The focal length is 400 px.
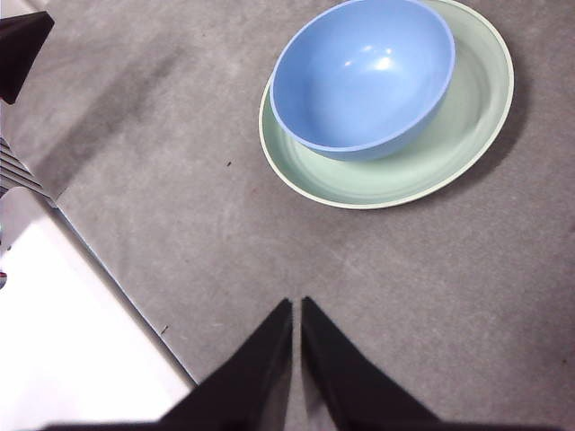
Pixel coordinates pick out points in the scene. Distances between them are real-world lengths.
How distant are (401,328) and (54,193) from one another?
0.400 meters

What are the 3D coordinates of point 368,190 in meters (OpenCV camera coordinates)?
(0.057, -0.018, 0.312)

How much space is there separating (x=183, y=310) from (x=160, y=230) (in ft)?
0.276

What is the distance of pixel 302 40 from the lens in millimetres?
337

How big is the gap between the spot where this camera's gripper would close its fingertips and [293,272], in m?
0.198

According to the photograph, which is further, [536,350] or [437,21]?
[437,21]

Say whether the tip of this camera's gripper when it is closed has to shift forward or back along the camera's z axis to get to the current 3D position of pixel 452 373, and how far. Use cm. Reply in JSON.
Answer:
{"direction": "forward", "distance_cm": 13.3}

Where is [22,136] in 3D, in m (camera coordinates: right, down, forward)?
(-0.350, -0.099, 0.522)

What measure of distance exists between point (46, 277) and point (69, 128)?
7.37 inches

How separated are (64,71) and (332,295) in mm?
482

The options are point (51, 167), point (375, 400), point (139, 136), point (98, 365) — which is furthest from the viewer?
point (51, 167)

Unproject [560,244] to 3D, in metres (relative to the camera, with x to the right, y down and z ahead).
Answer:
(0.169, 0.019, 0.259)

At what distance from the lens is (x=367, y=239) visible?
308 mm

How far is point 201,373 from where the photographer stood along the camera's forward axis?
1.037 ft

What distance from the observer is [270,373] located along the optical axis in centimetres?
8.1

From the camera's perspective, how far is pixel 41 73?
561 mm

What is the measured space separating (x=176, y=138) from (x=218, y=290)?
17.5cm

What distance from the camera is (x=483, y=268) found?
27.0 centimetres

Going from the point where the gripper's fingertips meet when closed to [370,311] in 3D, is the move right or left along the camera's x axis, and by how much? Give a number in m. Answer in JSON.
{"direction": "right", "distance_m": 0.053}

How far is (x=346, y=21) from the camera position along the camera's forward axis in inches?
13.14

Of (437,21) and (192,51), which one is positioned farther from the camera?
(192,51)

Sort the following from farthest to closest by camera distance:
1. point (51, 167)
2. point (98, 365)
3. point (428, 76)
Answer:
point (51, 167)
point (98, 365)
point (428, 76)

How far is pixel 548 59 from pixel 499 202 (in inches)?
4.88

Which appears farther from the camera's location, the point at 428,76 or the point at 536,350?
the point at 428,76

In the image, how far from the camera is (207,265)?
0.351m

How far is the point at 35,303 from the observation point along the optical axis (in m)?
0.403

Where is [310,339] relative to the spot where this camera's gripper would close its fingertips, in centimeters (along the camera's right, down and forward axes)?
(0.3, 0.0, -2.8)
